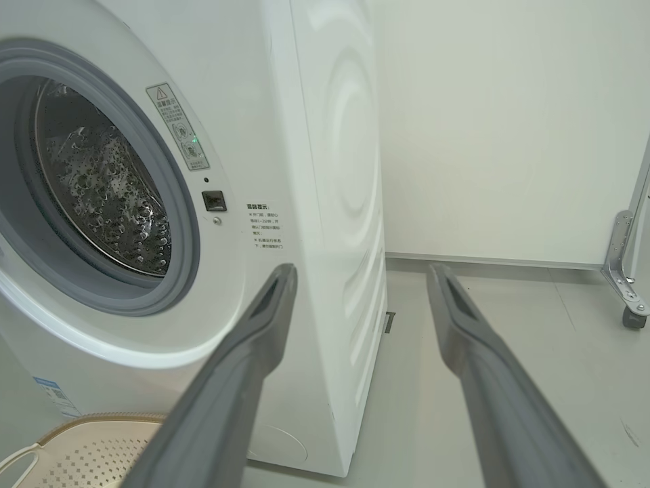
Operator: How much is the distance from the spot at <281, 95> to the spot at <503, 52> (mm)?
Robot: Somewhere around 619 mm.
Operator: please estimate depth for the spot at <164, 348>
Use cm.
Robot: Roughly 45.6 cm from the viewpoint.
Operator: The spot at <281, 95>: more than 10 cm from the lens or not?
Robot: yes
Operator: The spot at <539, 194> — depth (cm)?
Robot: Approximately 75.8 cm.
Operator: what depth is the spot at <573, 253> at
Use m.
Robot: I'd say 0.798 m.
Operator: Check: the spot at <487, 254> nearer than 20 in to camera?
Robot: no
